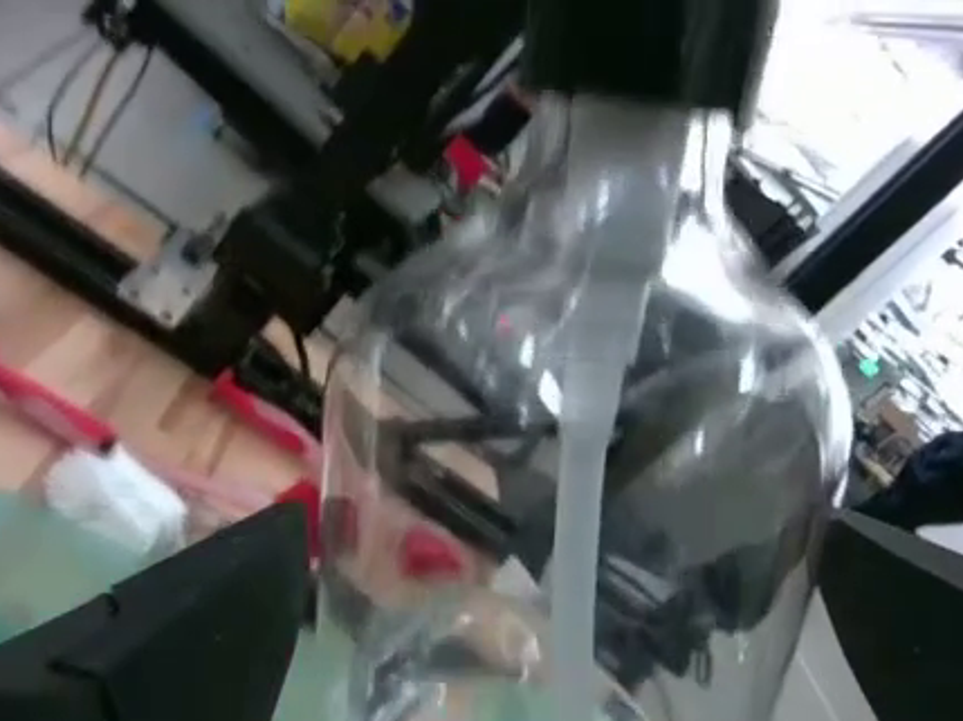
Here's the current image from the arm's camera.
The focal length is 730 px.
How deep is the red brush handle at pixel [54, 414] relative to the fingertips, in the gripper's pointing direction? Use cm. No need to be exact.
32
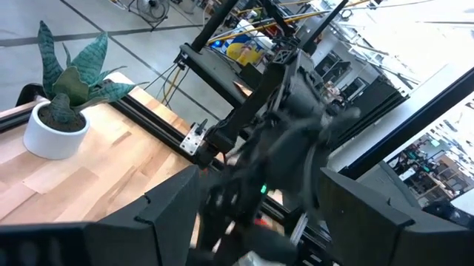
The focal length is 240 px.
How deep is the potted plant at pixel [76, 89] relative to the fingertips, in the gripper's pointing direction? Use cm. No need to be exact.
30
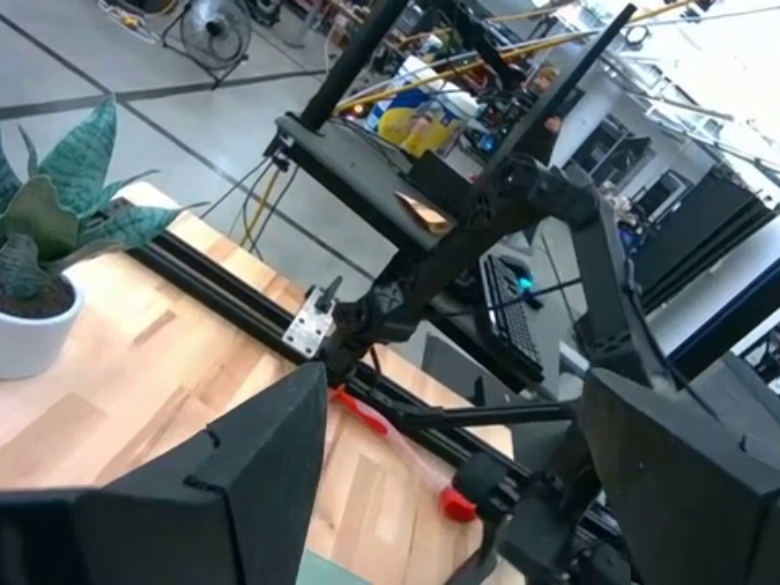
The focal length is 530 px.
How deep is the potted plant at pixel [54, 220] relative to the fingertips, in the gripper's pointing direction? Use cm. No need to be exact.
29
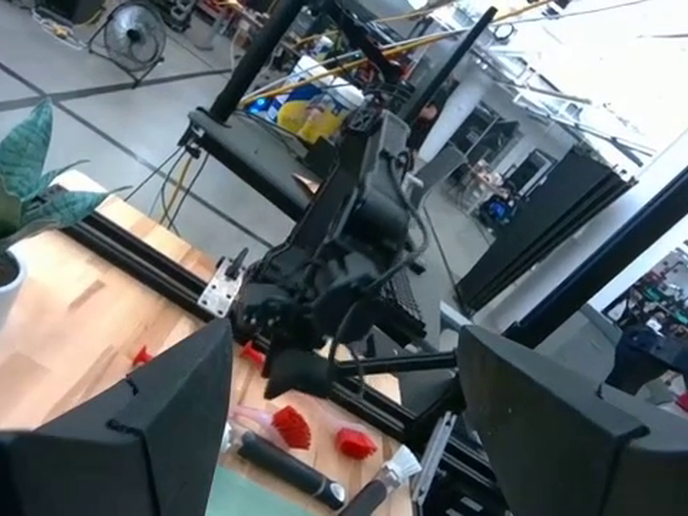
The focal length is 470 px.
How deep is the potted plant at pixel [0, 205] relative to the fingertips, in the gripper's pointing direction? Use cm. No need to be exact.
30
